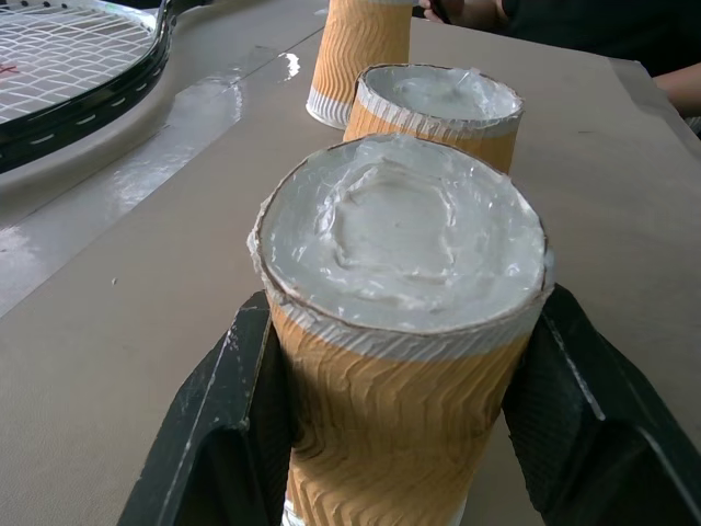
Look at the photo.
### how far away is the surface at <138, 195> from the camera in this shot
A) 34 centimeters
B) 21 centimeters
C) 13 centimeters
B) 21 centimeters

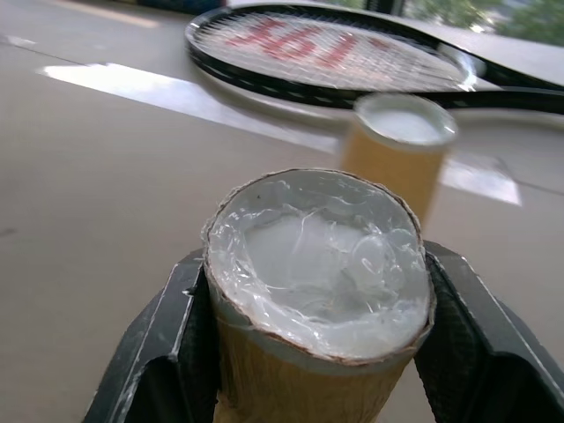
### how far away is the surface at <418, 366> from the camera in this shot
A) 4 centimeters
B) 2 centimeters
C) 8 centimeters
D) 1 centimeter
C) 8 centimeters

